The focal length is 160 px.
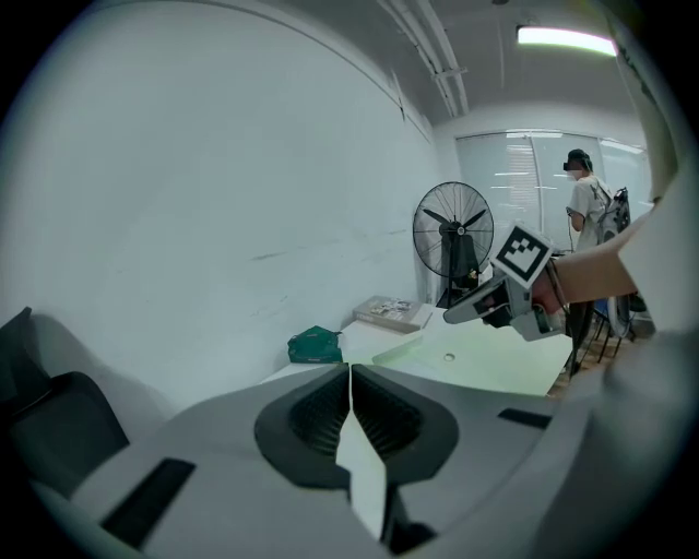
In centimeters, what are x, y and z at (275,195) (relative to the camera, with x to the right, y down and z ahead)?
(-21.4, -25.4, 42.3)

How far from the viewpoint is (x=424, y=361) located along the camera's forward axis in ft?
1.278

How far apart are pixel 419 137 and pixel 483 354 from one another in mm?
2074

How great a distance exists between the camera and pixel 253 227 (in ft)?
1.281

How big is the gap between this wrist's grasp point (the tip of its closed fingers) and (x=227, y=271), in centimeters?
40.0

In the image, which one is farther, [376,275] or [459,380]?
[376,275]

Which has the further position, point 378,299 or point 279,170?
point 378,299

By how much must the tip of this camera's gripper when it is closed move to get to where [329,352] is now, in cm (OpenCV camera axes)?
(-6.2, 13.3, 31.1)

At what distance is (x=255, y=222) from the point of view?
15.37 inches

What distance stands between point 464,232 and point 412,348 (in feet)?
4.016

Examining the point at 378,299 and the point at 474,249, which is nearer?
the point at 378,299

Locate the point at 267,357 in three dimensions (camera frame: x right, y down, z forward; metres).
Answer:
(-0.246, 0.224, 0.439)

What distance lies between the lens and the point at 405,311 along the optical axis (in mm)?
593

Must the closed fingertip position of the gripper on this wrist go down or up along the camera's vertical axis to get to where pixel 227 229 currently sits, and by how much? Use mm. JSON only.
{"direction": "up", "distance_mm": 184}

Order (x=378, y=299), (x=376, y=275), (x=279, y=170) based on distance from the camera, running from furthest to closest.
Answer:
(x=376, y=275), (x=378, y=299), (x=279, y=170)

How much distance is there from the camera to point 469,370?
330 millimetres

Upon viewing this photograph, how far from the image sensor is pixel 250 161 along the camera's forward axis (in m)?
0.346

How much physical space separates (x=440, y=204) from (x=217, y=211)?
4.745 ft

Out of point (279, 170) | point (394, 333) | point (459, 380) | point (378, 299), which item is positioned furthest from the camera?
point (378, 299)

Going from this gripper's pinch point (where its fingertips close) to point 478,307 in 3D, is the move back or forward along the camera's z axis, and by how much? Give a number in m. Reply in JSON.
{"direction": "forward", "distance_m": 0.098}

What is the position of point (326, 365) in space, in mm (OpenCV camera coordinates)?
(-65, 229, 428)

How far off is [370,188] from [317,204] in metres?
0.375

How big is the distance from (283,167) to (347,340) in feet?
1.950

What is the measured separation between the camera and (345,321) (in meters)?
0.692

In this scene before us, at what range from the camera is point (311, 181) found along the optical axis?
19.97 inches

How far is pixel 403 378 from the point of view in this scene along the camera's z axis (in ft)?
0.258

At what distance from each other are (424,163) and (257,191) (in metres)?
1.798
